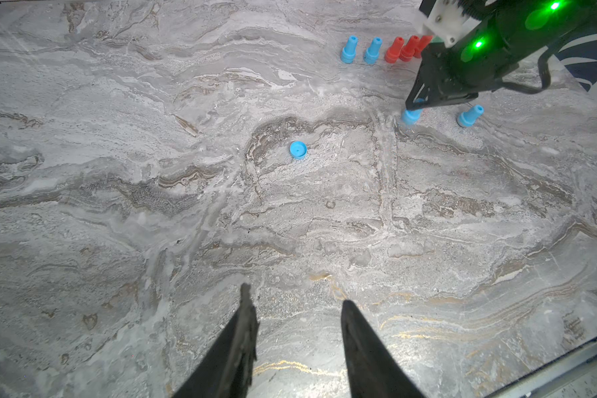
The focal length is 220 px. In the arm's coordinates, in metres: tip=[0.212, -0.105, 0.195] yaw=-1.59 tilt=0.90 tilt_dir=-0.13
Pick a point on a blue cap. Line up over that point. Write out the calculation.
Blue cap: at (298, 150)
Spot straight below the gripper: (278, 301)
Error right in the image ~ 0.024 m
Error up in the image ~ 0.196 m
Image right, in the arm's axes = (cos(yaw), sin(yaw)) = (cos(-1.59), sin(-1.59)) = (-0.019, -1.000)
Image up, in the arm's axes = (-sin(yaw), cos(yaw)) = (1.000, -0.019)
Move = error right * image right + error up * image up = 0.024 * (-0.019, -1.000) + 0.196 * (1.000, -0.019) = (0.196, -0.028) m
Target = tip + move = (0.212, -0.105) + (0.196, -0.028) = (0.408, -0.133) m
Distance to move = sqrt(0.196**2 + (-0.028)**2) = 0.198 m
Lined up to begin with (within 0.02 m)? 0.198 >= 0.02, so no
